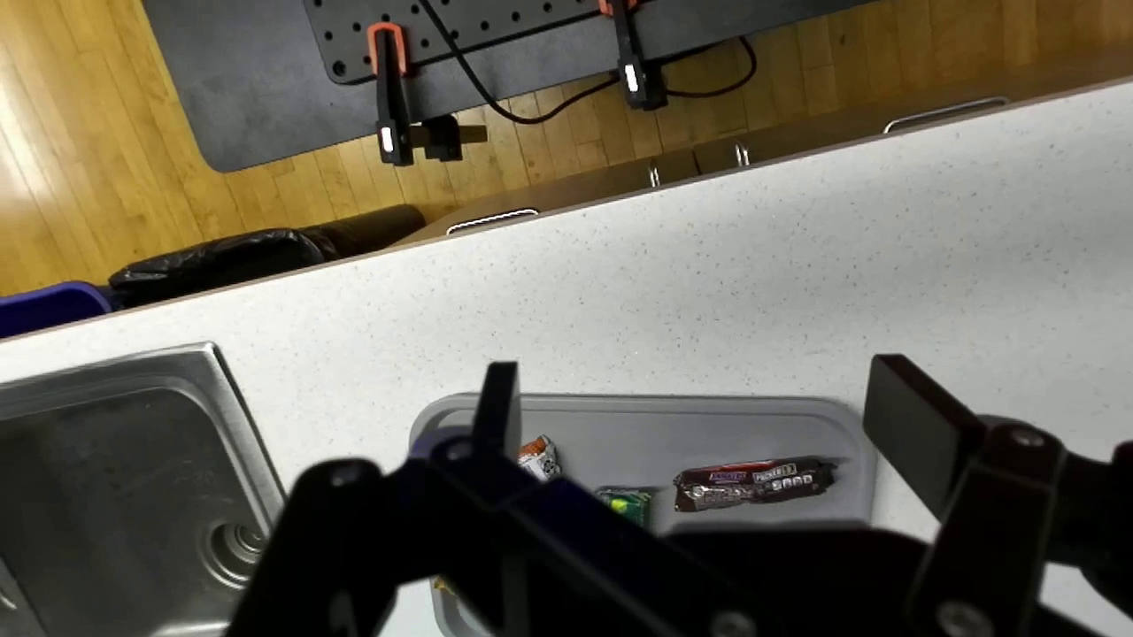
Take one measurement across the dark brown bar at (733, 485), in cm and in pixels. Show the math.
True span ~ 13.4 cm
Edges: (676, 492), (834, 474)
Apparent span = sqrt((834 - 676)**2 + (492 - 474)**2) = 159 px
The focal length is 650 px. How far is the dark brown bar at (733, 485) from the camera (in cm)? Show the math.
Distance = focal length * true span / apparent span = 650 * 13.4 / 159 = 54.8 cm
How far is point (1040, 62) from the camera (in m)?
1.19
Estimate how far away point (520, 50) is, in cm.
51.5
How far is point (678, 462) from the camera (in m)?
0.59
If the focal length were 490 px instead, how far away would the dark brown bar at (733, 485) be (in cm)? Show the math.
Distance = focal length * true span / apparent span = 490 * 13.4 / 159 = 41.3 cm
